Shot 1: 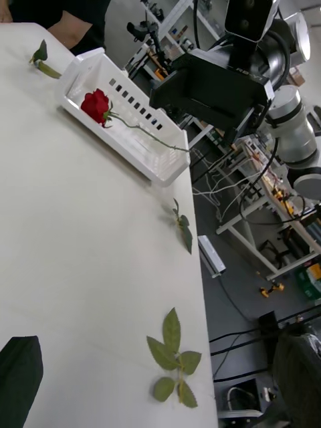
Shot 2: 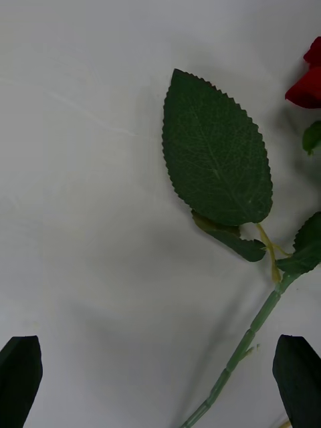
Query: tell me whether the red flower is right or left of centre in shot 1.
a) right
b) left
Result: b) left
